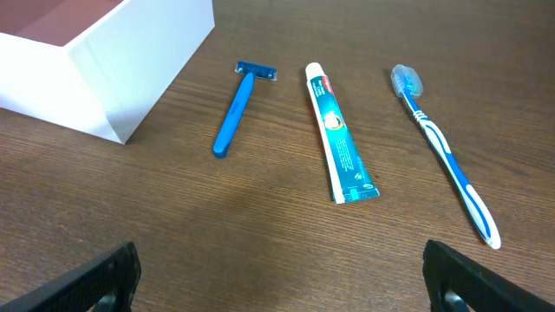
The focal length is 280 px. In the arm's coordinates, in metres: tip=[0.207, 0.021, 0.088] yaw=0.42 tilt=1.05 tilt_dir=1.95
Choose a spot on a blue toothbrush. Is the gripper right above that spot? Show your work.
Blue toothbrush: at (408, 83)
Spot straight below the gripper: (264, 301)
Error right in the image ≈ 0.140 m
Error up in the image ≈ 0.197 m
Image right, in the arm's axes = (cos(yaw), sin(yaw)) = (cos(0.42), sin(0.42)) = (0.913, 0.408)
Image up, in the arm's axes = (-sin(yaw), cos(yaw)) = (-0.408, 0.913)
Move = error right × image right + error up × image up = 0.140 × (0.913, 0.408) + 0.197 × (-0.408, 0.913) = (0.047, 0.237) m
Goal = tip + move = (0.207, 0.021) + (0.047, 0.237) = (0.254, 0.258) m
Distance to move = √(0.047² + 0.237²) = 0.242 m
Lined up (within 0.02 m)? 0.242 ≥ 0.02, so no
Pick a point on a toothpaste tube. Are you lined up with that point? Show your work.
Toothpaste tube: at (353, 187)
Spot straight below the gripper: (264, 301)
Error right in the image ≈ 0.066 m
Error up in the image ≈ 0.079 m
Image right, in the arm's axes = (cos(yaw), sin(yaw)) = (cos(0.42), sin(0.42)) = (0.913, 0.408)
Image up, in the arm's axes = (-sin(yaw), cos(yaw)) = (-0.408, 0.913)
Move = error right × image right + error up × image up = 0.066 × (0.913, 0.408) + 0.079 × (-0.408, 0.913) = (0.028, 0.099) m
Goal = tip + move = (0.207, 0.021) + (0.028, 0.099) = (0.235, 0.120) m
Distance to move = √(0.028² + 0.099²) = 0.103 m
Lined up (within 0.02 m)? 0.103 ≥ 0.02, so no
